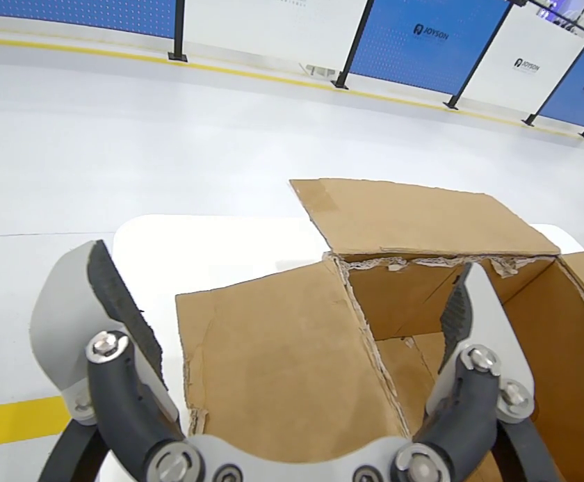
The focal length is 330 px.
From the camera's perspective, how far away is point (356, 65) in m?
3.074

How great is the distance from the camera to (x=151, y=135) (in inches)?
68.80

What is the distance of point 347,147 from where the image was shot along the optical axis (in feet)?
7.522

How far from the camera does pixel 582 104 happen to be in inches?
175.33

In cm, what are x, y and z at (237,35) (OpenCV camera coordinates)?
(-42.3, -159.1, 259.0)

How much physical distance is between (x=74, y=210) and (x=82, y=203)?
4.8cm

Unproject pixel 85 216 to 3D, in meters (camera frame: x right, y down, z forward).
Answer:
(-0.786, -0.093, 1.261)

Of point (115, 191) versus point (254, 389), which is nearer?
point (254, 389)

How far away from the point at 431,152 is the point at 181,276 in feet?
8.882

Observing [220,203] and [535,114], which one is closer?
[220,203]

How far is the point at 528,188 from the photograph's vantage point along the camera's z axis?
2.772 m

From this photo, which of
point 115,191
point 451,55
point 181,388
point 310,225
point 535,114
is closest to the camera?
point 181,388

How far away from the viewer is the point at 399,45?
3083 millimetres

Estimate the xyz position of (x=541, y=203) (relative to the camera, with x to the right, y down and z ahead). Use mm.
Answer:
(2022, -307, 2622)

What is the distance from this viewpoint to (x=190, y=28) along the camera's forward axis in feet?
8.049

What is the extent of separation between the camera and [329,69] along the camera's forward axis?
10.147 ft

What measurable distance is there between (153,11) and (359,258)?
9.137ft

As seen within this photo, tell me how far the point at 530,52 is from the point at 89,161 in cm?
461.3

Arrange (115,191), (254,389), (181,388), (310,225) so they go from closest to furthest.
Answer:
(254,389) < (181,388) < (310,225) < (115,191)

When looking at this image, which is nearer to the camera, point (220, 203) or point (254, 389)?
point (254, 389)

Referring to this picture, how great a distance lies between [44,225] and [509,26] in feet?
14.431

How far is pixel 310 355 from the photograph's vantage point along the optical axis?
210 mm

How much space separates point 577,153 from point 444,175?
10.248ft
